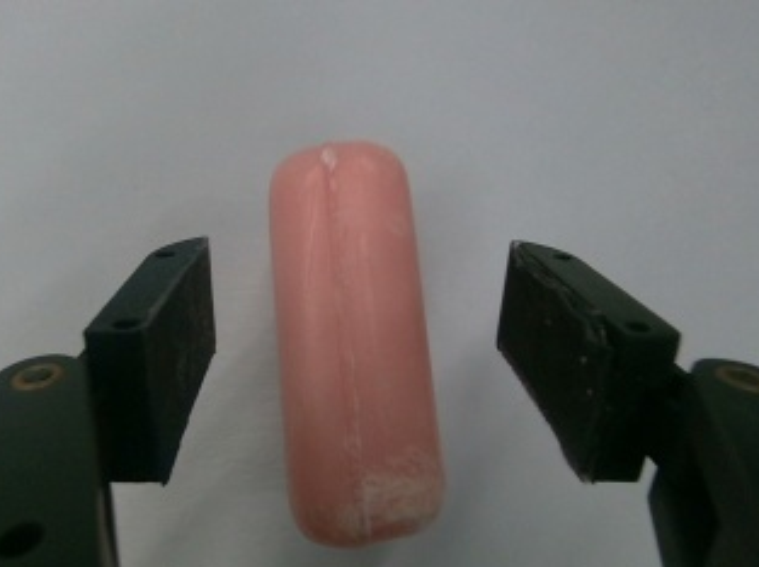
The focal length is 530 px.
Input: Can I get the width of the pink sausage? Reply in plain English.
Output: It's about 1.1 inches across.
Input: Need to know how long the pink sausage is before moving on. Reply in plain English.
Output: My estimate is 3.0 inches.
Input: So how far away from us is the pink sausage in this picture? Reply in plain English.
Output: Estimated at 3.9 inches.
